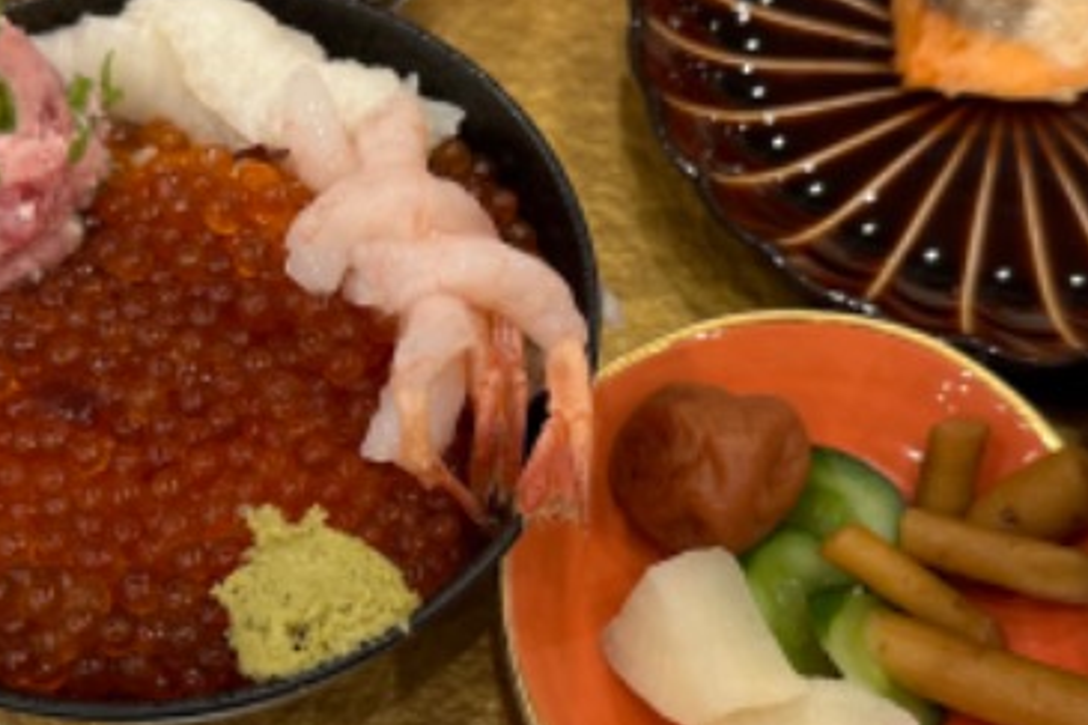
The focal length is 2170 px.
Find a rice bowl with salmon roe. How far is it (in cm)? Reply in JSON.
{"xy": [150, 383], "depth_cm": 34.5}
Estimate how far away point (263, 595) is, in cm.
32.7
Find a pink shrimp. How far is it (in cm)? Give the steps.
Position in the image: (445, 311)
Edge pixels: (302, 102), (561, 514)
Span in pixels = sqrt((561 - 302)^2 + (514 - 102)^2) = 487 px
Actual span: about 7.7 cm
Distance = focal length * actual span / span in pixels = 2170 * 7.7 / 487 = 34.3 cm
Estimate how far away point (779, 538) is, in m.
0.35
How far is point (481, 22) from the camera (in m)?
0.45
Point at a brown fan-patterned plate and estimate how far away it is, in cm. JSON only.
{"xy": [982, 165], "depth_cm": 39.9}
